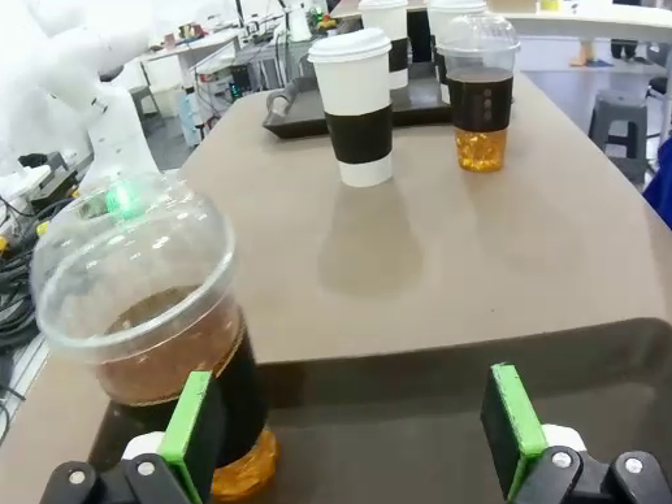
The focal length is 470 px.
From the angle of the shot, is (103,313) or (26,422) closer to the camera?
(103,313)

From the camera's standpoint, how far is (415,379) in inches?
11.23

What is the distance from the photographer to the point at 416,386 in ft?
0.937

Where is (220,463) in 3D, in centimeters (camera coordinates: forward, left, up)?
(21.2, 5.8, -10.4)

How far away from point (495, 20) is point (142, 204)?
429mm

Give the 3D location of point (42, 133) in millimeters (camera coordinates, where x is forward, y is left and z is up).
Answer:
(2839, 2102, 834)

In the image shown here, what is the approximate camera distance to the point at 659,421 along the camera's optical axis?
229mm

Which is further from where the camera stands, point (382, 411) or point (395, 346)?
point (395, 346)

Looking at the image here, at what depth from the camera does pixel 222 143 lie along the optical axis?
0.740 meters

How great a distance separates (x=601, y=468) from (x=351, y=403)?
0.706ft

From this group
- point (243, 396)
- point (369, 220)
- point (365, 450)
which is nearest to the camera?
point (243, 396)

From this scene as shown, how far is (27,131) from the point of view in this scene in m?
2.682

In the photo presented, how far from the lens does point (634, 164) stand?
2055mm

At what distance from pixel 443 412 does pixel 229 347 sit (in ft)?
0.494

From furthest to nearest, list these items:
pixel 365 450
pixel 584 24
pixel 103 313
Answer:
pixel 584 24 → pixel 365 450 → pixel 103 313

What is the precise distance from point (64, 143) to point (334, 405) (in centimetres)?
360.9

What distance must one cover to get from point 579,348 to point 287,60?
235.0 centimetres

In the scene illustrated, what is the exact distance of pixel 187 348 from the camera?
167 mm

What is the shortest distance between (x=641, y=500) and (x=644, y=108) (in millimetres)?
2459

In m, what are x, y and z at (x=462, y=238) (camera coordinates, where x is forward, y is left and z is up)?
(0.428, -0.117, 0.013)

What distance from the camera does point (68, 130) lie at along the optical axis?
309.9cm

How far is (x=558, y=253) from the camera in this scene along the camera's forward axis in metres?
0.386
